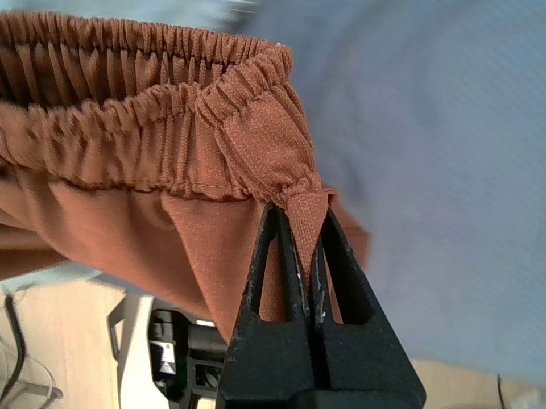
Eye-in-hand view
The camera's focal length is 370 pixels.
> What distance separates the spot at (24, 393) from the camera (centimeters)?
139.4 cm
> What distance separates the spot at (497, 141) from the camera (centimeters)?
35.6 cm
> What distance separates the spot at (445, 91) from the camera (centimeters)?
35.5 cm
> What distance separates the spot at (464, 297) from the camera (centimeters)?
39.2 cm
> What distance separates the spot at (437, 130) from the camera (centimeters)?
36.4 cm
> What distance separates the spot at (543, 143) from the camera (centimeters)?
34.7 cm
> What's the spatial distance between the spot at (437, 130) and the spot at (464, 297) (centimeters)?
17.9 cm
> What depth does the camera see the spot at (338, 75) at (centimeters)?
36.6 cm
